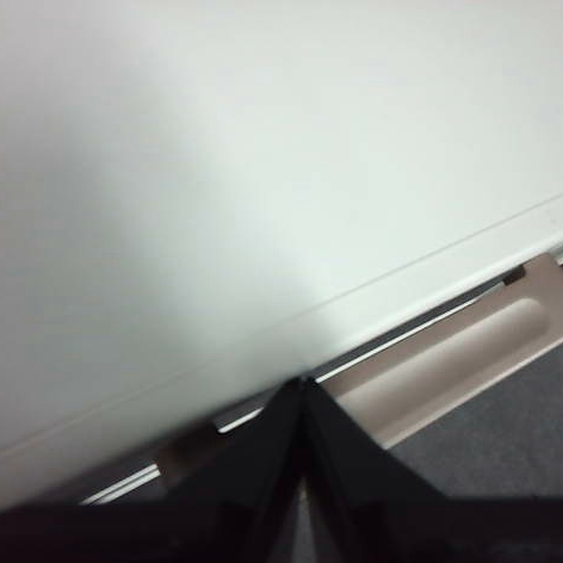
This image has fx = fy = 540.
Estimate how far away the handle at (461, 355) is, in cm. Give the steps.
True span ≈ 2.3 cm
Endpoints: (441, 321), (482, 391)
Span in pixels = sqrt((482 - 441)^2 + (391 - 321)^2) = 81 px
Distance from the camera = focal length * true span / span in pixels = 540 * 2.3 / 81 = 15.3 cm
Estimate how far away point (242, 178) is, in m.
0.121
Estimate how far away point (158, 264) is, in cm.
11.5
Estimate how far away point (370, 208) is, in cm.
13.1
